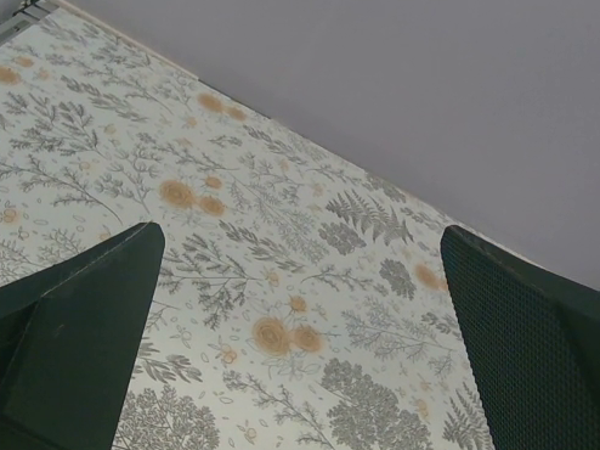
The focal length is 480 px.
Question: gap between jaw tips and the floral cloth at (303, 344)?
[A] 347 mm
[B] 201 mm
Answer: A

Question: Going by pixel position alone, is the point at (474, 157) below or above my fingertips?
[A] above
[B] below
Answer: A

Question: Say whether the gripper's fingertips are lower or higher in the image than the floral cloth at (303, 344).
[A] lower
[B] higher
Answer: B

